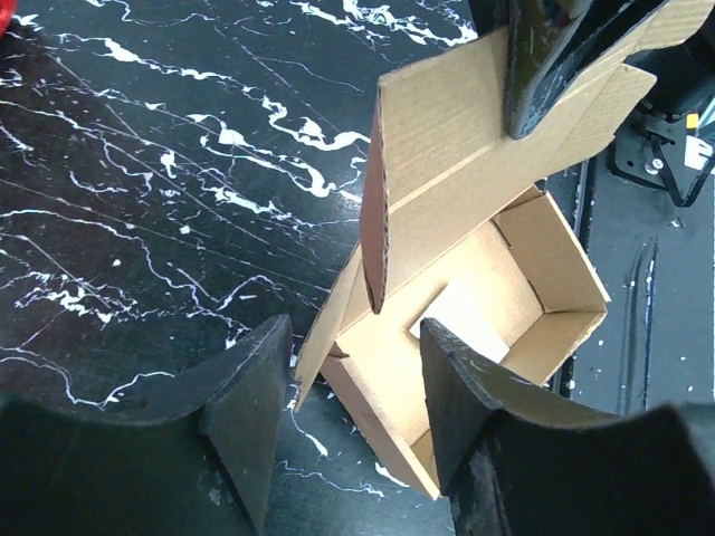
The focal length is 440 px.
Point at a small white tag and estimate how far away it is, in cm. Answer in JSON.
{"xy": [455, 309], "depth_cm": 30.4}
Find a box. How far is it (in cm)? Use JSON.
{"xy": [463, 217], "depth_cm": 20.7}
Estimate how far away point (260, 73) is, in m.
0.348
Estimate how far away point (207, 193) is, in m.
0.312
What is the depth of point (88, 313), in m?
0.276
